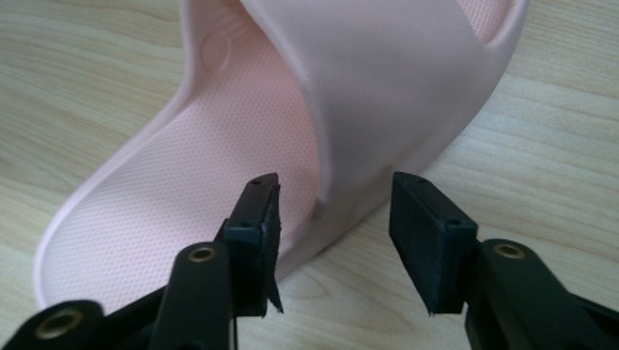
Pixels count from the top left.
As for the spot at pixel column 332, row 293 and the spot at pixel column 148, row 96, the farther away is the spot at pixel column 148, row 96.
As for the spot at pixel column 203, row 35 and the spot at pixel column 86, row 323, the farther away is the spot at pixel column 203, row 35.
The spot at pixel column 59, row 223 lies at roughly 6.3 inches from the camera.
